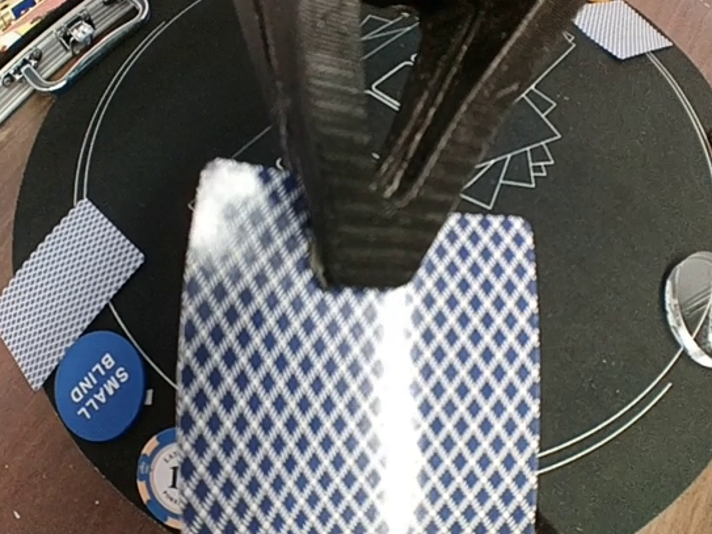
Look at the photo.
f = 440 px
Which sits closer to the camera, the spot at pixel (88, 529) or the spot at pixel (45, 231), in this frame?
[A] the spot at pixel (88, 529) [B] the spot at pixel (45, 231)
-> [A] the spot at pixel (88, 529)
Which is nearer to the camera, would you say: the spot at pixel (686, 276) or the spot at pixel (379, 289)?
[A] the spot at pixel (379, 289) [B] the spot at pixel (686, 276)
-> [A] the spot at pixel (379, 289)
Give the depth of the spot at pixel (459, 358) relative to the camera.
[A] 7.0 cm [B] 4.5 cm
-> [A] 7.0 cm
